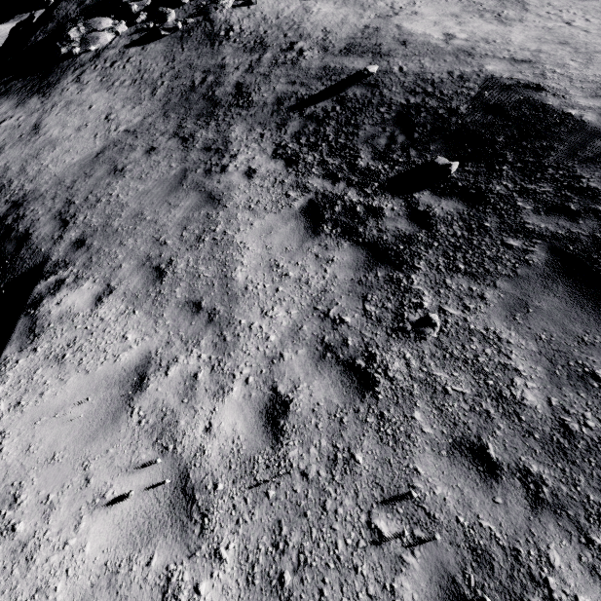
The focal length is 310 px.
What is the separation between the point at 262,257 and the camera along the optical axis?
538 cm

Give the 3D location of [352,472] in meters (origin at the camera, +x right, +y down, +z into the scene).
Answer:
(0.48, 1.62, 2.92)

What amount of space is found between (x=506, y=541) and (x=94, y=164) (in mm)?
12209

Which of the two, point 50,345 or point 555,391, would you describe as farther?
point 50,345

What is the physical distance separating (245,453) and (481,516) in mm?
2169

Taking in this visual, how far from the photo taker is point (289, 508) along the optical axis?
281 cm

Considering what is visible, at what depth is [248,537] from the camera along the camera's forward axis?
2.72 metres

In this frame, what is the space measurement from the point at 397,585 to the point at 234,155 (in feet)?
28.2

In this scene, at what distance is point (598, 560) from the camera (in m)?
2.21

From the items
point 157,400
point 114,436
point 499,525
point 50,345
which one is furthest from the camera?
point 50,345

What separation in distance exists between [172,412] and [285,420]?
1.35m

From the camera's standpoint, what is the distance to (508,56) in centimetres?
893

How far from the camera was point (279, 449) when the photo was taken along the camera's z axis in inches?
126

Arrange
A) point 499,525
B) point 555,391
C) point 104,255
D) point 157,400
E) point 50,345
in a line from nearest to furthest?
point 499,525 → point 555,391 → point 157,400 → point 50,345 → point 104,255

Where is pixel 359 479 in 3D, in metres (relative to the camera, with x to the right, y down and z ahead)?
(0.55, 1.66, 2.87)

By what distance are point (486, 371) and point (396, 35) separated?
13328mm

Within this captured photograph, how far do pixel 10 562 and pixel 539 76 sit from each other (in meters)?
12.4

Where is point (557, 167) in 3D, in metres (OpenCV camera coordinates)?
(4.54, -2.35, 5.51)

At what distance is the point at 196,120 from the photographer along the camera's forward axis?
10.2 metres

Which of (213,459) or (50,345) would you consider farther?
(50,345)

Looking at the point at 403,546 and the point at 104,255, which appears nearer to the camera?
the point at 403,546

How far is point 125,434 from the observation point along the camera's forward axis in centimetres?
349

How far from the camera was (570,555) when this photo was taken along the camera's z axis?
2.25m
